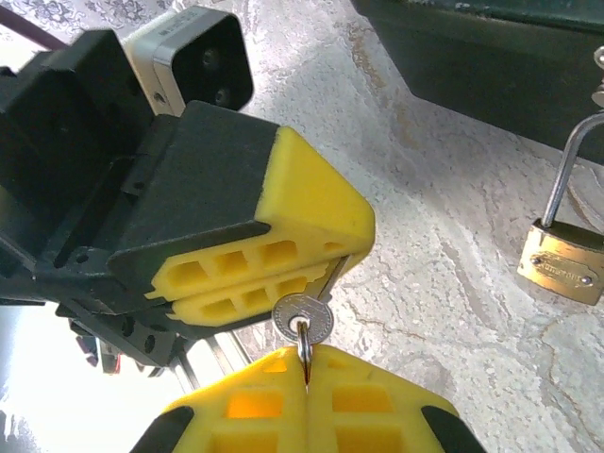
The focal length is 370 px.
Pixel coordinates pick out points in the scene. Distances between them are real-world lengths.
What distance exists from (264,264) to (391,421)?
0.046 m

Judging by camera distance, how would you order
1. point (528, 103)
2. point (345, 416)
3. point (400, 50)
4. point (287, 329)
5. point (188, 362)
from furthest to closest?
point (188, 362) → point (400, 50) → point (528, 103) → point (287, 329) → point (345, 416)

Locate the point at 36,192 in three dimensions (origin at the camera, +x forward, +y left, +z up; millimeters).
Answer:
(90, 66, 8)

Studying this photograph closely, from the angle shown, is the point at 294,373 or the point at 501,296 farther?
the point at 501,296

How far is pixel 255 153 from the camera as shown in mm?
96

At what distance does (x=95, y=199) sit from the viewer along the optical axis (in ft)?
0.340

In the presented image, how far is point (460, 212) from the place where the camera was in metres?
0.189

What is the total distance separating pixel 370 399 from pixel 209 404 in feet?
0.101

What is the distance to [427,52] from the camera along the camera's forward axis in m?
0.166

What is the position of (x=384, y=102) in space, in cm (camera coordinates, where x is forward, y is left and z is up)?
(23.6, -5.2, 7.9)

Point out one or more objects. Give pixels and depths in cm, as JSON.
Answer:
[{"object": "marbled table", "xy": [425, 217], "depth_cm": 19.9}, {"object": "padlock", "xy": [562, 264], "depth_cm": 14.2}, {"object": "dark box", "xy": [491, 57], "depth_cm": 14.0}, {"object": "key", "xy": [302, 320], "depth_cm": 8.6}]

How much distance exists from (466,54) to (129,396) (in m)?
0.316

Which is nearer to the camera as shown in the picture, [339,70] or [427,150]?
[427,150]

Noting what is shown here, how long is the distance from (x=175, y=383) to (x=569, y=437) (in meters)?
0.230

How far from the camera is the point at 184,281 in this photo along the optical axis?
0.092 m

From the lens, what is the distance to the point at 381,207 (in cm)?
21.6

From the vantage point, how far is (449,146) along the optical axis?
20.3cm

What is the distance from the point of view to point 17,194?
8.6 cm
